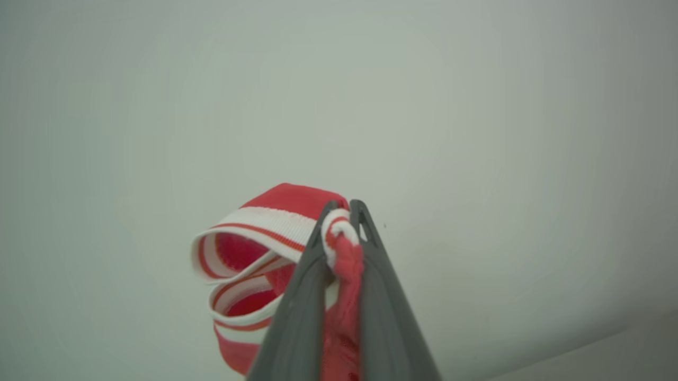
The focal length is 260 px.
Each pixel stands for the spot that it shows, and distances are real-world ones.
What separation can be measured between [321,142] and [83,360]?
1.863 feet

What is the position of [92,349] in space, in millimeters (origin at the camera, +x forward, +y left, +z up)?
(424, 429, -262)

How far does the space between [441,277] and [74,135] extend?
2.145ft

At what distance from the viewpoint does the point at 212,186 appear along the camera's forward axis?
0.407m

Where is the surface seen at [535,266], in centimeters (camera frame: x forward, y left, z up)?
(51.3, -40.4, -13.5)

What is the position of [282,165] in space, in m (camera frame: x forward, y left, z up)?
(0.416, 0.090, 0.057)

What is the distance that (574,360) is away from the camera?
1.317 ft

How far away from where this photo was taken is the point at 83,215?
0.389m

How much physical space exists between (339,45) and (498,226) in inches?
16.86

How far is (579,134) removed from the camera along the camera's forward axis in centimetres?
47.6

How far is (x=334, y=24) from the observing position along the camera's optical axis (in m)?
0.388

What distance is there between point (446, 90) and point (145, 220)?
53.6cm

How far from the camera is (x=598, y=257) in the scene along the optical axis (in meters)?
0.534

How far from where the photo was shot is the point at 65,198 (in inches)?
15.01

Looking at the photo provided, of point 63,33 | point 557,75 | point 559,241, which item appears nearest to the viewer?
point 63,33

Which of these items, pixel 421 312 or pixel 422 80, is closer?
pixel 422 80

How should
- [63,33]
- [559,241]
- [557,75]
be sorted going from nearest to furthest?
[63,33] < [557,75] < [559,241]

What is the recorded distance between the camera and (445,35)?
1.354 ft

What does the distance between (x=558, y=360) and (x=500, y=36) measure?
1.836ft

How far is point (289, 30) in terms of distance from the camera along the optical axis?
0.382 metres

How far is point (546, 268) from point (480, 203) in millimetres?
221

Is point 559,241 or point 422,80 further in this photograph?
point 559,241

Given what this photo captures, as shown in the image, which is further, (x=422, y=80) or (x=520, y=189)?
(x=520, y=189)
